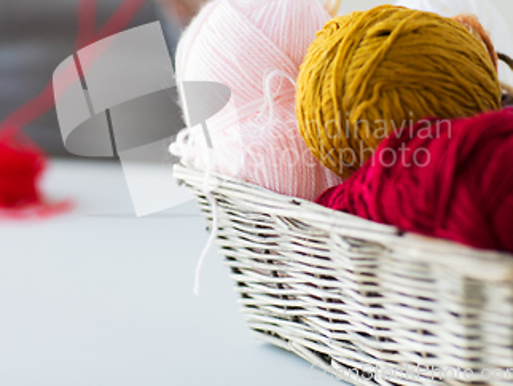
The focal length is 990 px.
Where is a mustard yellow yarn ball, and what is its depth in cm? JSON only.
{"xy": [387, 80], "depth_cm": 42.4}
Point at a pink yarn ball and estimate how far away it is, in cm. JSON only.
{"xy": [257, 86], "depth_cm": 48.3}
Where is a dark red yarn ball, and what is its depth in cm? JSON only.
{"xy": [469, 182], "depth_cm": 36.6}
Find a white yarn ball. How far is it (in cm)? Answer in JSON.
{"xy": [464, 3], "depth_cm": 58.2}
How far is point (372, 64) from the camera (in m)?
0.422
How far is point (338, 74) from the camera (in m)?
0.429
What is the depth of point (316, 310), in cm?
43.4
